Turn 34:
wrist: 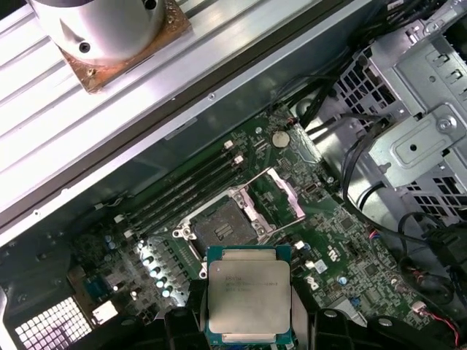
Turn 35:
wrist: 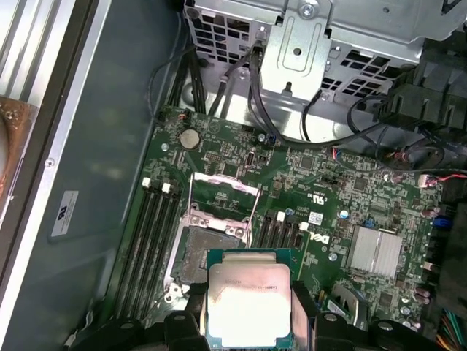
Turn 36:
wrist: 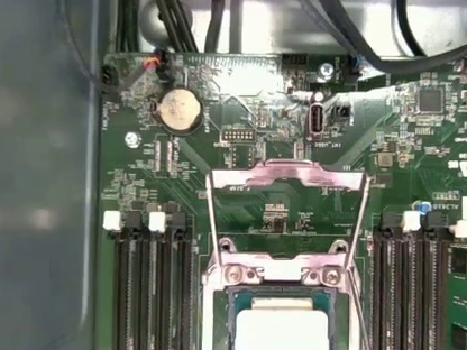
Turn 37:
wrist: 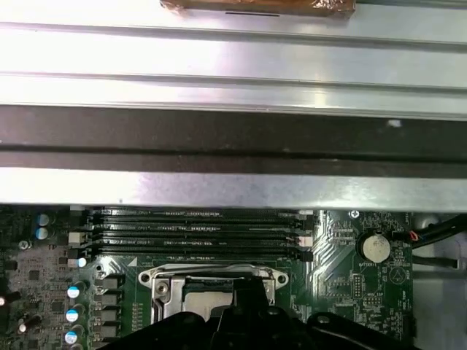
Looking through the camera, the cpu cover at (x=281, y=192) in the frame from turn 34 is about 334 mm away.
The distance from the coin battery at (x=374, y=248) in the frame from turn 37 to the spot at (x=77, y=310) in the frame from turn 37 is 206 mm.
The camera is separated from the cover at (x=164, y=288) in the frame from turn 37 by 192 mm.
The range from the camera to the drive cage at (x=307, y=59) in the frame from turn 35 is 223 mm.
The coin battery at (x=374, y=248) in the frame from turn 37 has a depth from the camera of 201 mm.
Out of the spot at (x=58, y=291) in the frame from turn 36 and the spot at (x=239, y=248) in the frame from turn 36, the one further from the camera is the spot at (x=239, y=248) in the frame from turn 36.
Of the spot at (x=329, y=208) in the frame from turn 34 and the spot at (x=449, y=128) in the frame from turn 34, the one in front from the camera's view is the spot at (x=449, y=128) in the frame from turn 34.
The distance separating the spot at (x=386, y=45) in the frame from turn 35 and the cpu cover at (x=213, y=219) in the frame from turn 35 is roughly 211 mm.
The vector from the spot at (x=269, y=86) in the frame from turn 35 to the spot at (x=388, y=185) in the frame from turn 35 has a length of 170 mm.
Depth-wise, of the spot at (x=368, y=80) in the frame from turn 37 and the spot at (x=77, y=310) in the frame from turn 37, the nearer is the spot at (x=77, y=310) in the frame from turn 37.
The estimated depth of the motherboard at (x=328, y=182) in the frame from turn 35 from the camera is 296 mm.
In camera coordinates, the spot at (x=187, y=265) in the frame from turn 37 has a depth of 198 mm.
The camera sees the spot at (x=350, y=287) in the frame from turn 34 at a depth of 326 mm.
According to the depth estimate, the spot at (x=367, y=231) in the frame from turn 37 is 208 mm from the camera.
